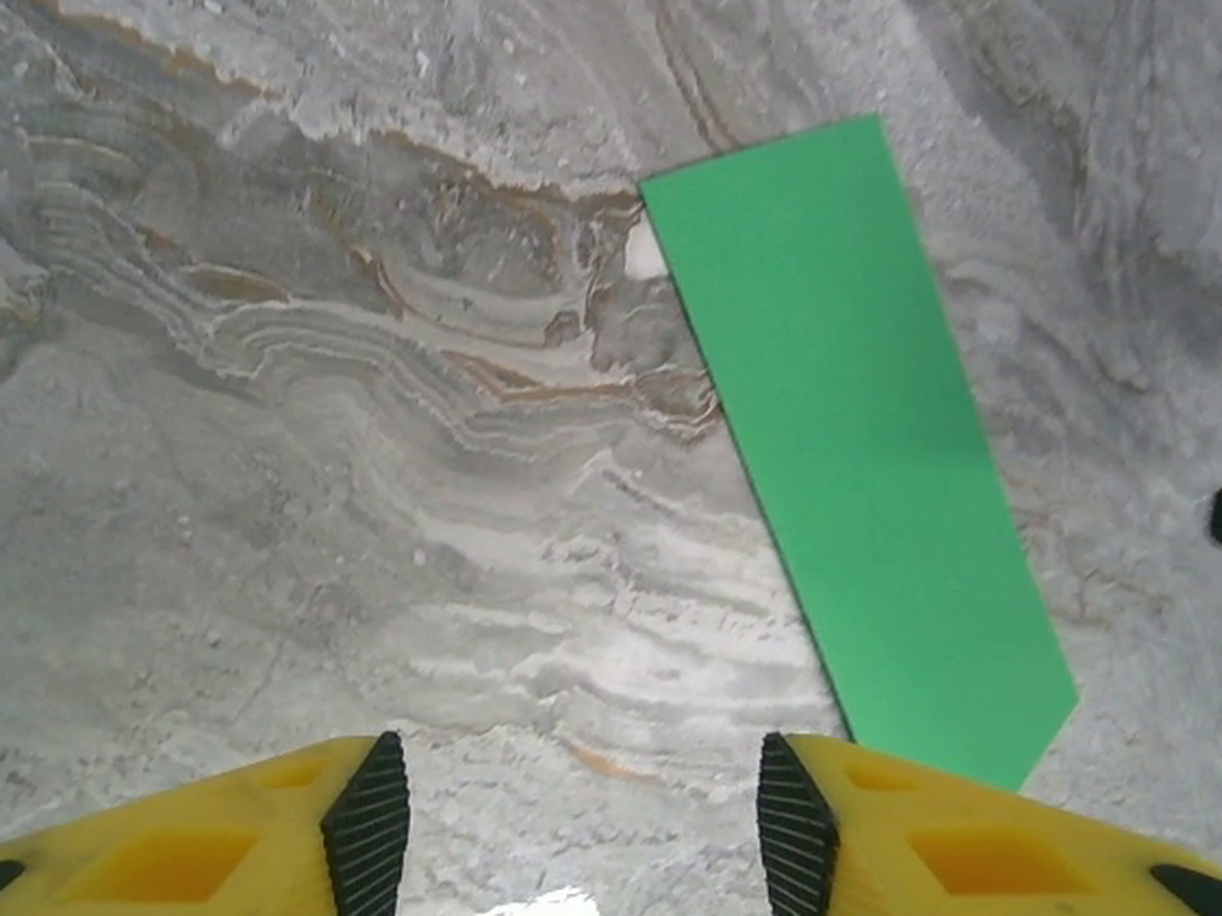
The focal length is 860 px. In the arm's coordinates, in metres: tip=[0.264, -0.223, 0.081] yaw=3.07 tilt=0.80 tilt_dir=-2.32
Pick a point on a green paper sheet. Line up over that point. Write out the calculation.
Green paper sheet: at (788, 237)
Where the gripper would land: (370, 707)
Offset right in the picture ≈ 0.104 m
Offset up in the picture ≈ 0.110 m
Picture right, in the arm's axes = (cos(yaw), sin(yaw)) = (cos(3.07), sin(3.07)) = (-0.997, 0.072)
Picture up, in the arm's axes = (-sin(yaw), cos(yaw)) = (-0.072, -0.997)
Move = offset right * picture right + offset up * picture up = 0.104 * (-0.997, 0.072) + 0.110 * (-0.072, -0.997) = (-0.112, -0.102) m
Goal = tip + move = (0.264, -0.223) + (-0.112, -0.102) = (0.152, -0.325) m
Distance to move = sqrt((-0.112)^2 + (-0.102)^2) = 0.151 m
Already lined up (within 0.02 m)? 0.151 >= 0.02, so no
